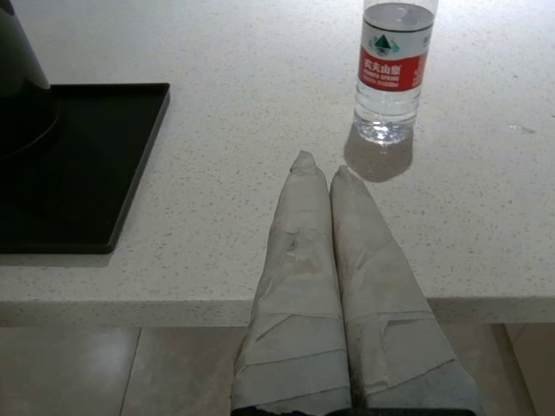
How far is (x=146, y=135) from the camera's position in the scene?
1.521 ft

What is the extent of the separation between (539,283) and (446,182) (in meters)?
0.121

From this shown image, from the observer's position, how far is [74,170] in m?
0.439

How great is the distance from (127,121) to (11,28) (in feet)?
0.427

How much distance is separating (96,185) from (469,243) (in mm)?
329

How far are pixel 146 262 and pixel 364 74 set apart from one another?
9.95 inches

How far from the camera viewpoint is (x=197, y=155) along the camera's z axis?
1.492 feet

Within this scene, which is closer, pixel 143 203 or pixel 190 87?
pixel 143 203

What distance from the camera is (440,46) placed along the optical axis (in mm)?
600

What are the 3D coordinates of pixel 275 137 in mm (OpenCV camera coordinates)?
(-2, -72, 473)

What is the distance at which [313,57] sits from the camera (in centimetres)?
59.0

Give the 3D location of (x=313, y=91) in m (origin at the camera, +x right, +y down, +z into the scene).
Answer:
(0.042, -0.134, 0.531)

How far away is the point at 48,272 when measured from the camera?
0.359 m

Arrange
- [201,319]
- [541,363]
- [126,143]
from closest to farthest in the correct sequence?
[201,319]
[126,143]
[541,363]

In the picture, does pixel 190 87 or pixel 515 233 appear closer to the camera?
pixel 515 233

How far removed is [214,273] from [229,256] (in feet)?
0.065

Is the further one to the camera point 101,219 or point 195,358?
point 195,358

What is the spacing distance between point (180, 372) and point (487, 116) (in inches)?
37.78

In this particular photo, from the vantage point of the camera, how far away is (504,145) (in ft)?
1.480

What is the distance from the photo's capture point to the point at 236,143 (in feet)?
1.535

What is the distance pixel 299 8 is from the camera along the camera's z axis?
703 millimetres

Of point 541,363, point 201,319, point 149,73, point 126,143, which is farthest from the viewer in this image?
point 541,363

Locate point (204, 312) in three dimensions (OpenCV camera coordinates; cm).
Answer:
(-5.4, 7.8, 34.3)
